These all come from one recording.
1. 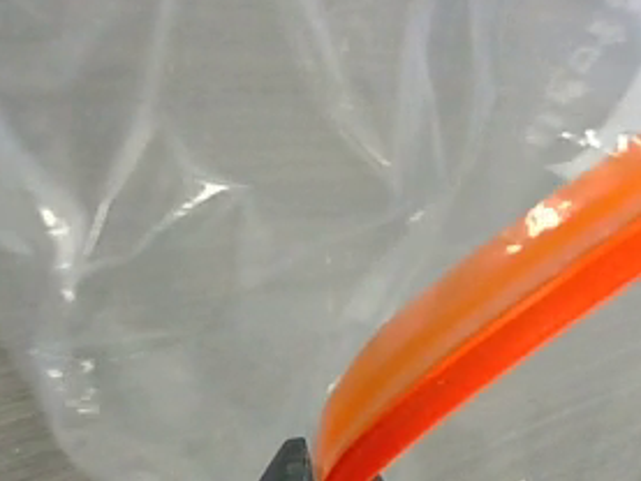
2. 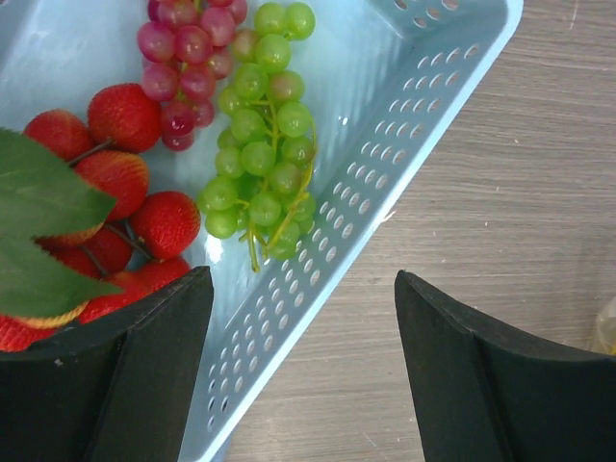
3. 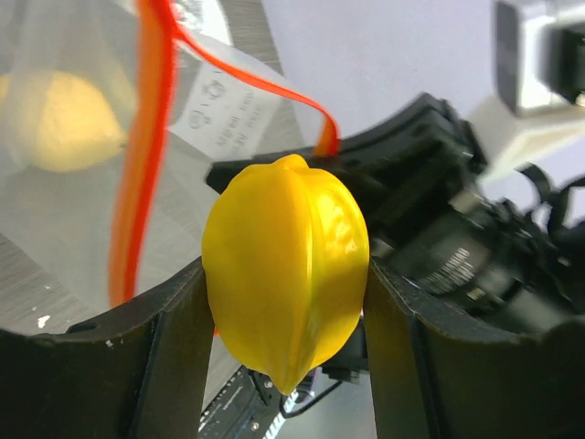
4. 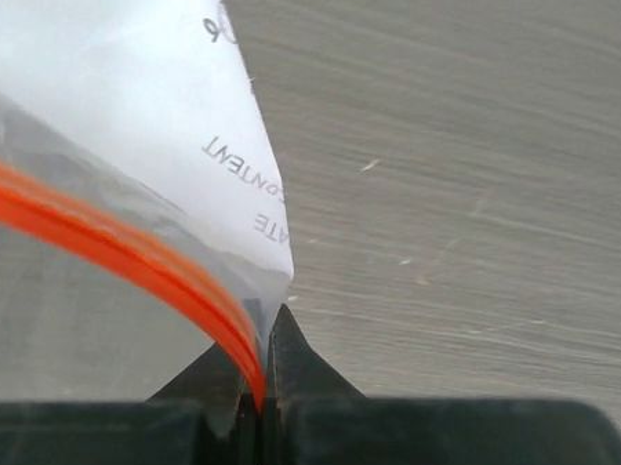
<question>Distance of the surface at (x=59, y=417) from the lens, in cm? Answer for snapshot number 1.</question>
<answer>31.7 cm</answer>
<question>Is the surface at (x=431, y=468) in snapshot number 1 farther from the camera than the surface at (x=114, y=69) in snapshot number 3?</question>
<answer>Yes</answer>
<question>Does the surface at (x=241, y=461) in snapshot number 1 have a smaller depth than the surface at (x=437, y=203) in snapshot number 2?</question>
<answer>No</answer>
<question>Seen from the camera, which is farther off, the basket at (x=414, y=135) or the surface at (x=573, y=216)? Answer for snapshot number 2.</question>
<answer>The surface at (x=573, y=216)</answer>
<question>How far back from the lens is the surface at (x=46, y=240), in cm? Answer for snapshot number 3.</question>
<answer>30.2 cm</answer>
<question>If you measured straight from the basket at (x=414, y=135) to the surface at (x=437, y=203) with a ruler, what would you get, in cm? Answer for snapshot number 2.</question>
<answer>10.6 cm</answer>
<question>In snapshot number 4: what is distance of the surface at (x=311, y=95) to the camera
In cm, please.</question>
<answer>38.8 cm</answer>
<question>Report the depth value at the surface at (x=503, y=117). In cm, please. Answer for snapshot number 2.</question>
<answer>26.5 cm</answer>
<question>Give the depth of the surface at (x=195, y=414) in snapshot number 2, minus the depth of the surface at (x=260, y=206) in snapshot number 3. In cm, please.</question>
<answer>11.2 cm</answer>
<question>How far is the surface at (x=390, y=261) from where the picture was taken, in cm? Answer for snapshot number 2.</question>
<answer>28.1 cm</answer>
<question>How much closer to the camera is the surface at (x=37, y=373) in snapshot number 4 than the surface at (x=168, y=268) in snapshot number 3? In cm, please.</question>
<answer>11.0 cm</answer>
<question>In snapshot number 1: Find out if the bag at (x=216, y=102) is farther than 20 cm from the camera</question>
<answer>Yes</answer>
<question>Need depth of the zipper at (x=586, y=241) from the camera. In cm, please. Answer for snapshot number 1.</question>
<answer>9.4 cm</answer>
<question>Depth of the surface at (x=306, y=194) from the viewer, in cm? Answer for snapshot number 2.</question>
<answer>21.1 cm</answer>
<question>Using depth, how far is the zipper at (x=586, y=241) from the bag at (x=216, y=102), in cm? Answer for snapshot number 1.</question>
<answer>32.0 cm</answer>
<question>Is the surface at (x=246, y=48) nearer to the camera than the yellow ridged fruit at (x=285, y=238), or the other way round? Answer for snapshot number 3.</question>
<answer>The yellow ridged fruit at (x=285, y=238)</answer>
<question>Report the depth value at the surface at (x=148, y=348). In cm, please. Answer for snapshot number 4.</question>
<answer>31.5 cm</answer>
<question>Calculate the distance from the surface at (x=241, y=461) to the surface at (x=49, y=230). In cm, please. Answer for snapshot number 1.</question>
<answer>11.8 cm</answer>
